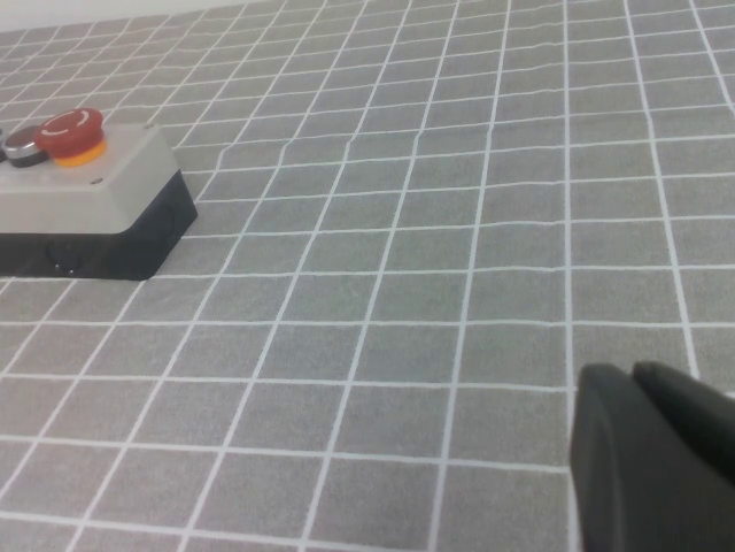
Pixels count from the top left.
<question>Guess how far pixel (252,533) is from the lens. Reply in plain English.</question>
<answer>That's 0.257m.</answer>
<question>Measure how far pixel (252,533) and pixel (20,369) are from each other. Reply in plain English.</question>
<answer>It comes to 0.178m.</answer>
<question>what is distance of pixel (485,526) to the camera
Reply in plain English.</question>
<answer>It's about 0.238m away.</answer>
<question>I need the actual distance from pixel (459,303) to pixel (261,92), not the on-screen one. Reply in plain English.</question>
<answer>Around 0.318m, point to point.</answer>
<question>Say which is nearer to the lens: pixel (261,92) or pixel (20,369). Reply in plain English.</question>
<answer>That's pixel (20,369).</answer>
